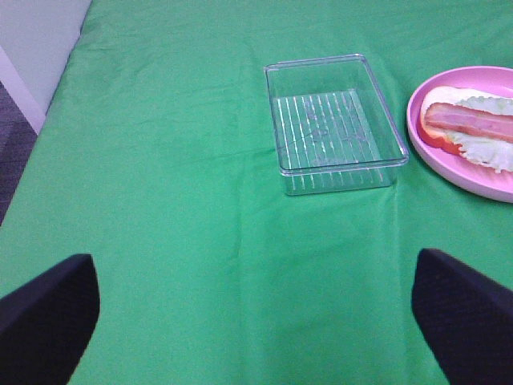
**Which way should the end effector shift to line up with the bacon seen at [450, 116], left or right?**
Right.

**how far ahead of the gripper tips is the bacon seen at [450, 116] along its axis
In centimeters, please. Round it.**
34 cm.

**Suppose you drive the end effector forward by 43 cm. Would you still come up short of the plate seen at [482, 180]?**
No.

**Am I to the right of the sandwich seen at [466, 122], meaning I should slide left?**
No.

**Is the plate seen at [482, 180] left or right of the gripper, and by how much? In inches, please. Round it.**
Right by 10 in.

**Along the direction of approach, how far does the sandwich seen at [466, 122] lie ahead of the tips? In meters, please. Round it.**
0.34 m.

